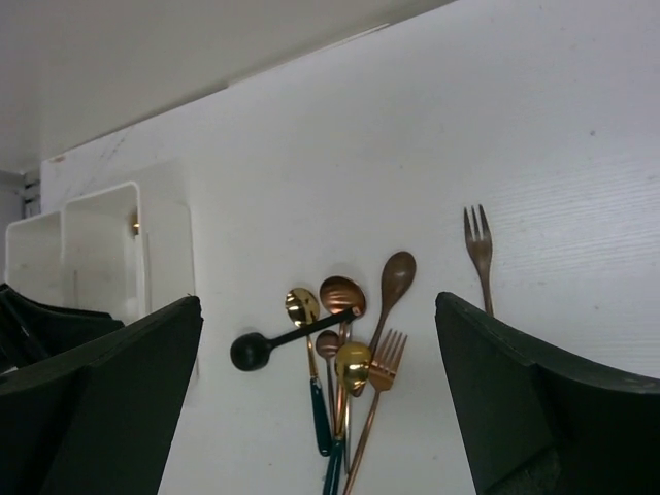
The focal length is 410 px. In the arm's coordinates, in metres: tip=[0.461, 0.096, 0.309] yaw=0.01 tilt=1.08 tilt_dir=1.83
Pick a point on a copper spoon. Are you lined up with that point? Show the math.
Copper spoon: pixel (397, 277)
Where the gripper would land if lowered vertically: (450, 307)
Gap right in the image ≈ -0.049 m
Gap up in the image ≈ 0.030 m
Image right, in the arm's axes = (cos(yaw), sin(yaw)) = (cos(0.01), sin(0.01)) = (1.000, 0.010)
Image up, in the arm's axes = (-sin(yaw), cos(yaw)) = (-0.010, 1.000)
Move = gap right × image right + gap up × image up = -0.049 × (1.000, 0.010) + 0.030 × (-0.010, 1.000) = (-0.049, 0.030) m
Target = tip + move = (0.461, 0.096) + (-0.049, 0.030) = (0.412, 0.126) m
Distance to move = √((-0.049)² + 0.030²) = 0.057 m
Lined up (within 0.02 m)? 0.057 ≥ 0.02, so no
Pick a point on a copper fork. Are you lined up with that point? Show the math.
Copper fork: pixel (477, 239)
Where the gripper would land if lowered vertically: (450, 307)
Gap right in the image ≈ 0.031 m
Gap up in the image ≈ 0.064 m
Image right, in the arm's axes = (cos(yaw), sin(yaw)) = (cos(0.01), sin(0.01)) = (1.000, 0.010)
Image up, in the arm's axes = (-sin(yaw), cos(yaw)) = (-0.010, 1.000)
Move = gap right × image right + gap up × image up = 0.031 × (1.000, 0.010) + 0.064 × (-0.010, 1.000) = (0.030, 0.064) m
Target = tip + move = (0.461, 0.096) + (0.030, 0.064) = (0.491, 0.160) m
Distance to move = √(0.030² + 0.064²) = 0.071 m
Lined up (within 0.02 m)? 0.071 ≥ 0.02, so no
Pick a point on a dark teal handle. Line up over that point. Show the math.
Dark teal handle: pixel (322, 425)
Where the gripper would land if lowered vertically: (450, 307)
Gap right in the image ≈ -0.140 m
Gap up in the image ≈ -0.124 m
Image right, in the arm's axes = (cos(yaw), sin(yaw)) = (cos(0.01), sin(0.01)) = (1.000, 0.010)
Image up, in the arm's axes = (-sin(yaw), cos(yaw)) = (-0.010, 1.000)
Move = gap right × image right + gap up × image up = -0.140 × (1.000, 0.010) + (-0.124) × (-0.010, 1.000) = (-0.139, -0.125) m
Target = tip + move = (0.461, 0.096) + (-0.139, -0.125) = (0.322, -0.029) m
Distance to move = √((-0.139)² + (-0.125)²) = 0.187 m
Lined up before moving (within 0.02 m)? 0.187 ≥ 0.02, so no
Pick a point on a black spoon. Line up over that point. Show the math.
Black spoon: pixel (251, 351)
Where the gripper would land if lowered vertically: (450, 307)
Gap right in the image ≈ -0.223 m
Gap up in the image ≈ -0.046 m
Image right, in the arm's axes = (cos(yaw), sin(yaw)) = (cos(0.01), sin(0.01)) = (1.000, 0.010)
Image up, in the arm's axes = (-sin(yaw), cos(yaw)) = (-0.010, 1.000)
Move = gap right × image right + gap up × image up = -0.223 × (1.000, 0.010) + (-0.046) × (-0.010, 1.000) = (-0.223, -0.048) m
Target = tip + move = (0.461, 0.096) + (-0.223, -0.048) = (0.238, 0.048) m
Distance to move = √((-0.223)² + (-0.048)²) = 0.228 m
Lined up before moving (within 0.02 m)? 0.228 ≥ 0.02, so no
